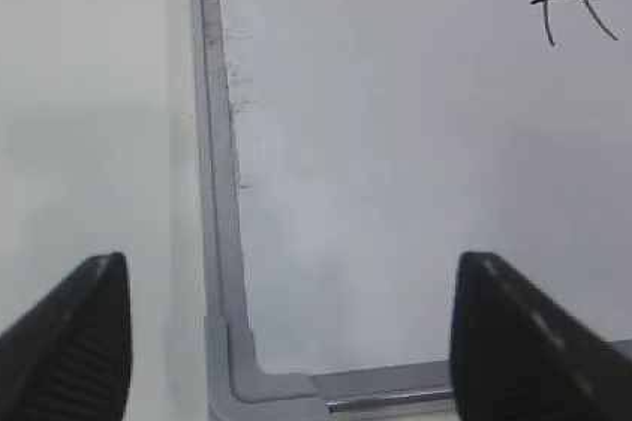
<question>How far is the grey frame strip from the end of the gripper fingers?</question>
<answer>Roughly 184 mm.</answer>
